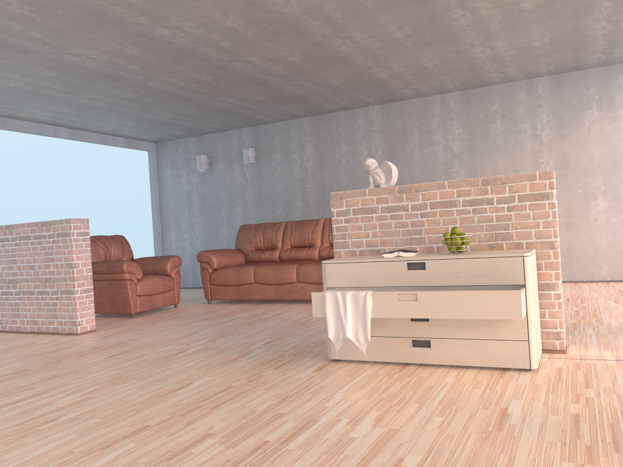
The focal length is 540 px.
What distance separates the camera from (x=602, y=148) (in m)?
6.19

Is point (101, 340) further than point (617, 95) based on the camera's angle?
No

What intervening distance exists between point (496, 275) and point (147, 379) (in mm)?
2035

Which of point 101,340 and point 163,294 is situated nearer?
point 101,340

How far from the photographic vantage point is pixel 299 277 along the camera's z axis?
19.7ft

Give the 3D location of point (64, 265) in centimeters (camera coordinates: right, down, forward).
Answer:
(-225, 29, 491)

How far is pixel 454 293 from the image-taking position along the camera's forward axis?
271cm

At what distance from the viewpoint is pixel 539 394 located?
240cm

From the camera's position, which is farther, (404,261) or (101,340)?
(101,340)

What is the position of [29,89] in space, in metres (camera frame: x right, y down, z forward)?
(-2.94, -1.50, 5.63)

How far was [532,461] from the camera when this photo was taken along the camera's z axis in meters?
1.75

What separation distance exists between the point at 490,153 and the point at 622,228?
1.71 meters

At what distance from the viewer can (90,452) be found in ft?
6.79

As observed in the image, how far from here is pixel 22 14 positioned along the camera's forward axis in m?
3.84

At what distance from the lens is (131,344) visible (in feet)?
14.0

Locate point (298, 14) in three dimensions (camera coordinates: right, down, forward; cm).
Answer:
(-10, -168, 415)

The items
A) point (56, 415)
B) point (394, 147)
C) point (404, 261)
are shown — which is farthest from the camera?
point (394, 147)

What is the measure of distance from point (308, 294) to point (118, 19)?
3.30 m

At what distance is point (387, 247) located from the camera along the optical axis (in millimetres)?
3552

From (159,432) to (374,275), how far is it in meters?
1.45

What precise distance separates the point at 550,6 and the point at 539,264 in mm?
2390

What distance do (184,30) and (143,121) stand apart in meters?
3.40

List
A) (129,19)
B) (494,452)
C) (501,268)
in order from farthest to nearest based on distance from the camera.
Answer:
(129,19), (501,268), (494,452)
